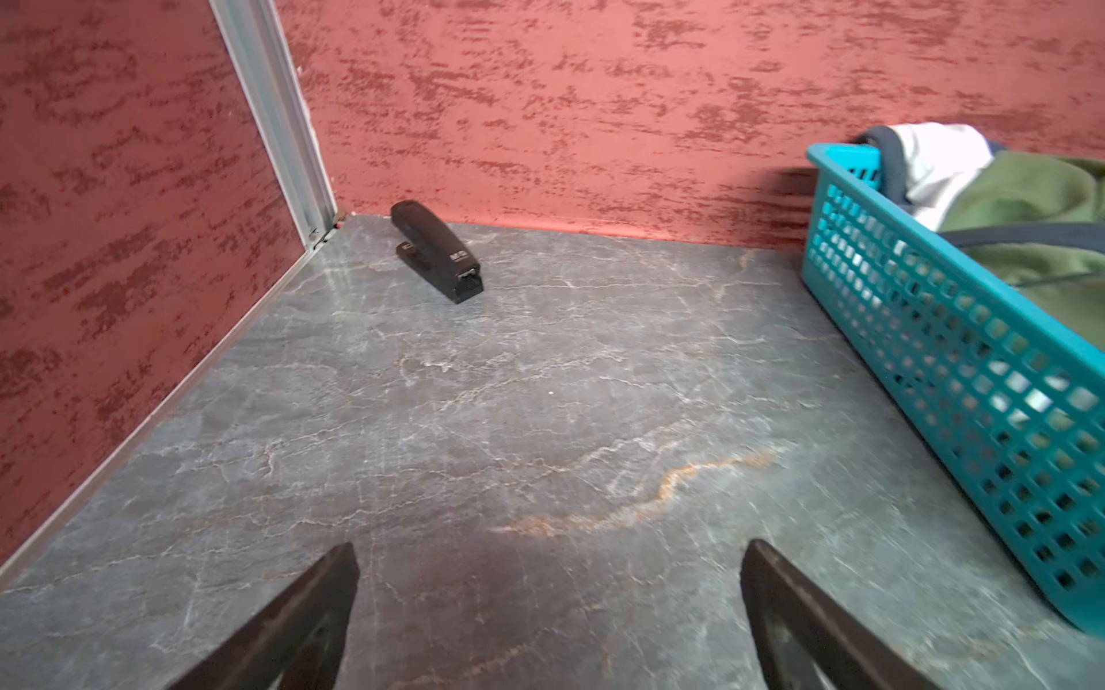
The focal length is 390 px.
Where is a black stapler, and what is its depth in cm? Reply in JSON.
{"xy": [436, 250], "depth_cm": 32.2}
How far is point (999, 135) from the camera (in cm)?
36.1
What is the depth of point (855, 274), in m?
0.294
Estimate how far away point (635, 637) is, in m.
0.170
